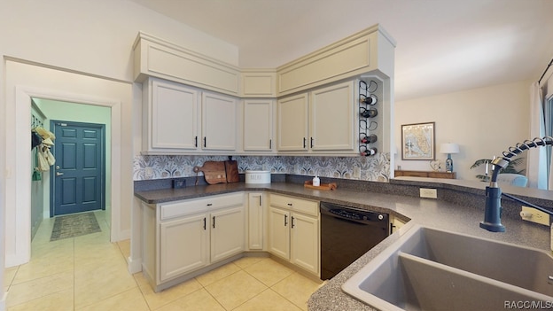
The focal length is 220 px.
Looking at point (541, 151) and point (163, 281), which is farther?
point (541, 151)

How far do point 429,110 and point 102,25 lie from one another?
21.2ft

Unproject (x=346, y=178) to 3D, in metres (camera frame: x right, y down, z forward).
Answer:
(0.85, 0.28, 2.66)

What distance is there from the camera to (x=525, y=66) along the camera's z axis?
3656 mm

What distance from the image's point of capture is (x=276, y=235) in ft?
8.38

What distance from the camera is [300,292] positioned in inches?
80.0

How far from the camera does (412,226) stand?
48.5 inches

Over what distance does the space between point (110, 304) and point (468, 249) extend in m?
2.58

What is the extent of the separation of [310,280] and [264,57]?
3.12 metres

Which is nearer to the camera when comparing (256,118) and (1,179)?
(1,179)

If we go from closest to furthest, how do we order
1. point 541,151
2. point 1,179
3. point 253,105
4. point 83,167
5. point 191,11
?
point 1,179
point 191,11
point 253,105
point 541,151
point 83,167

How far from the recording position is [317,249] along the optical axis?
216cm

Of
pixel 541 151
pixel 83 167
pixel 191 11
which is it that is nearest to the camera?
pixel 191 11

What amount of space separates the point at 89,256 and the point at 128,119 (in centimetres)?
185

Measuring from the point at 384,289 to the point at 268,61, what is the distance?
3523 mm

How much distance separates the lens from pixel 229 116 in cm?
284

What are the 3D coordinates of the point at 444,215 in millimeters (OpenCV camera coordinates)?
(1106, 396, 1453)

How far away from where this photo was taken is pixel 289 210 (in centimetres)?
241

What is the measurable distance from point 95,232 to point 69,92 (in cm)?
215

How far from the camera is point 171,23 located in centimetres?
260

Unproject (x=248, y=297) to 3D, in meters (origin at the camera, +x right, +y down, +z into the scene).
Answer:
(-0.25, 1.25, 1.96)

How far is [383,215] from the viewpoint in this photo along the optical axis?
170 cm

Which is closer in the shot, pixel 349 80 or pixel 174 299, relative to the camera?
pixel 174 299
